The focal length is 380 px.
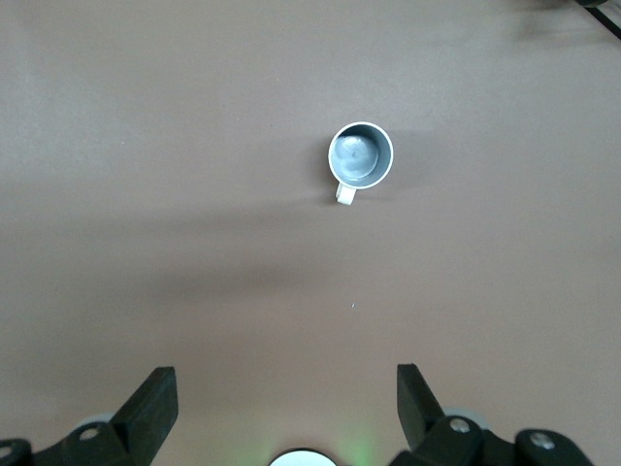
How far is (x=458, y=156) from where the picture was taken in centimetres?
56.3

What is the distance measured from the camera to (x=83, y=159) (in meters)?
0.58

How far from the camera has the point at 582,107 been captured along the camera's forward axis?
540 mm

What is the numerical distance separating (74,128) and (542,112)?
704 millimetres

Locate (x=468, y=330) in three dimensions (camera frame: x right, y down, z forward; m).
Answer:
(0.260, 0.161, 0.626)

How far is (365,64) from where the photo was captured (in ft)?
1.76

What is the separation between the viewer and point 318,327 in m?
0.63

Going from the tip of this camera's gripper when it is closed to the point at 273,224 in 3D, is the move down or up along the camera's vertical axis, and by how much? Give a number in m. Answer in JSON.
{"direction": "up", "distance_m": 0.075}

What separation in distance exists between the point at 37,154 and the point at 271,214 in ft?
1.24

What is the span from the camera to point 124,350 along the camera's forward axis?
0.66 m

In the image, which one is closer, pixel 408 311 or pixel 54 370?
pixel 408 311

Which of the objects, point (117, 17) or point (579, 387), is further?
point (579, 387)

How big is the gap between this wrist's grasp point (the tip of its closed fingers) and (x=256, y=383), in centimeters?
54.8

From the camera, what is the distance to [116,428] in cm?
11.3

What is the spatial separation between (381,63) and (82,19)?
0.44 meters

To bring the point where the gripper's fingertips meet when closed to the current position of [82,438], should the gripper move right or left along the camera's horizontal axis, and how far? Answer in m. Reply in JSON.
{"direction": "left", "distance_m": 0.052}

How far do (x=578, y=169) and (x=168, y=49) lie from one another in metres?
0.64

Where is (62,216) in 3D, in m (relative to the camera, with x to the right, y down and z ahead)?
(-0.407, -0.030, 0.604)

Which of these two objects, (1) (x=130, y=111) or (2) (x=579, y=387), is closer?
(1) (x=130, y=111)

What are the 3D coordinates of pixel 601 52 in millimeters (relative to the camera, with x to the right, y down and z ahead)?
(404, -255, 523)

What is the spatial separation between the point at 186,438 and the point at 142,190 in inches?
18.23

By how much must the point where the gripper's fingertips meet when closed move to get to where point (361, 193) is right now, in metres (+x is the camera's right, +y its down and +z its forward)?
(0.086, -0.123, 0.417)

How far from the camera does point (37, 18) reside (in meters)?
0.54

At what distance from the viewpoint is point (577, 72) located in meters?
0.53

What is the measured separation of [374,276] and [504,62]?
36.6 centimetres
